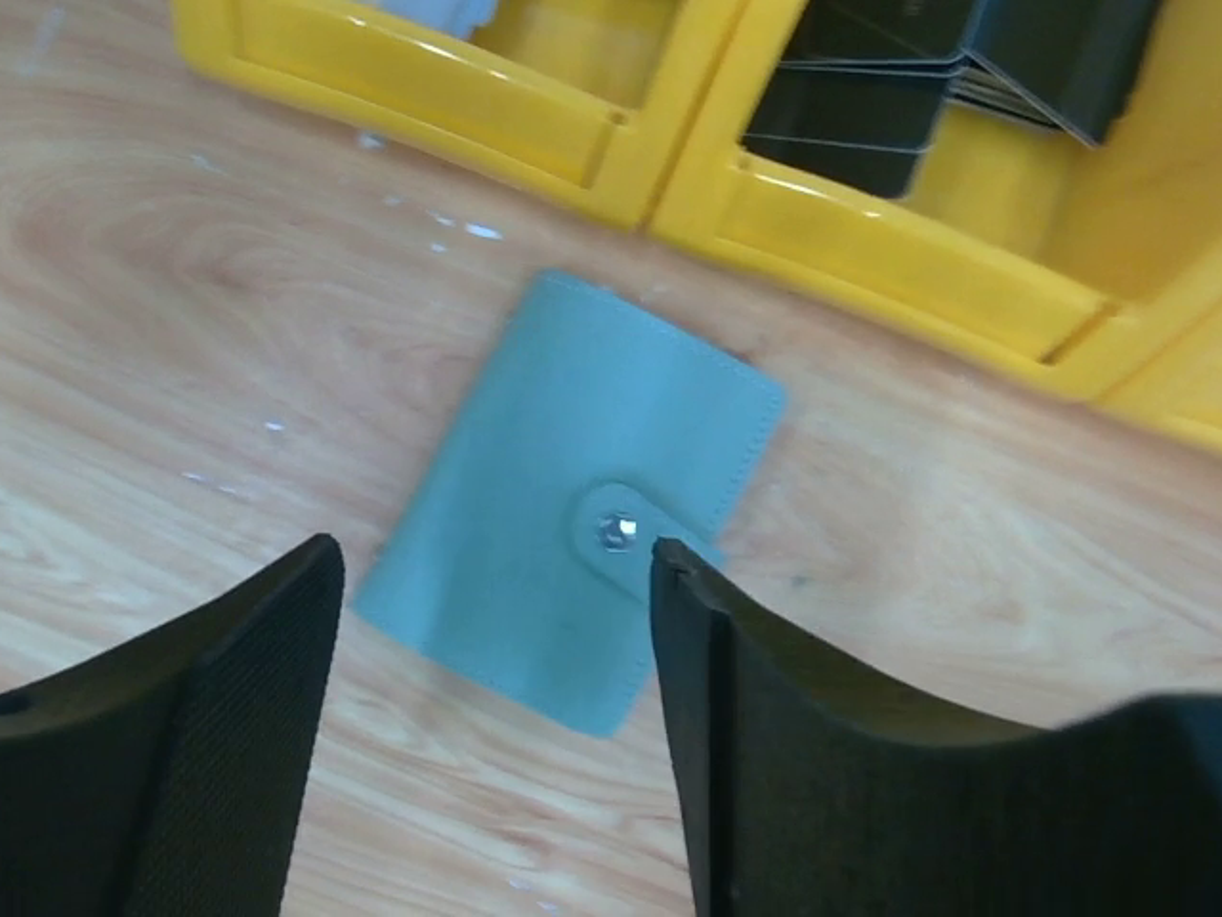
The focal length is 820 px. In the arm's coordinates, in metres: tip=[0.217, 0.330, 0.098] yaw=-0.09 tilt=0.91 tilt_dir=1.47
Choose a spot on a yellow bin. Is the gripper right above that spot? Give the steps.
Yellow bin: pixel (550, 104)
Where the gripper would land: (503, 540)
Error right in the picture ≈ 0.010 m
Error up in the picture ≈ 0.099 m
Picture right, in the arm's axes = (cos(yaw), sin(yaw)) = (cos(-0.09), sin(-0.09)) = (0.996, -0.090)
Picture up, in the arm's axes = (-sin(yaw), cos(yaw)) = (0.090, 0.996)
Move = error right * picture right + error up * picture up = 0.010 * (0.996, -0.090) + 0.099 * (0.090, 0.996) = (0.019, 0.098) m
New position = tip + move = (0.217, 0.330) + (0.019, 0.098) = (0.236, 0.428) m
Length of the move = sqrt(0.019^2 + 0.098^2) = 0.100 m
Lined up (within 0.02 m)? 0.100 >= 0.02, so no
